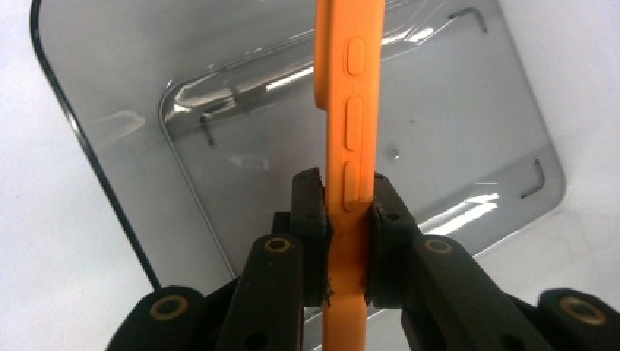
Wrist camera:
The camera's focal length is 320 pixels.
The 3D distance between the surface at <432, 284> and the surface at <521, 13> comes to 23 cm.
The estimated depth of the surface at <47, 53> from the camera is 16 cm.
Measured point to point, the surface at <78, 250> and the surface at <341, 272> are 15 cm apart.
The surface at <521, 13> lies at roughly 21 cm from the camera.
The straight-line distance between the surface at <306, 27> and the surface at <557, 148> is 19 cm.
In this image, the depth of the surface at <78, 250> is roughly 16 cm.
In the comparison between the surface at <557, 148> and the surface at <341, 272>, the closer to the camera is the surface at <341, 272>.
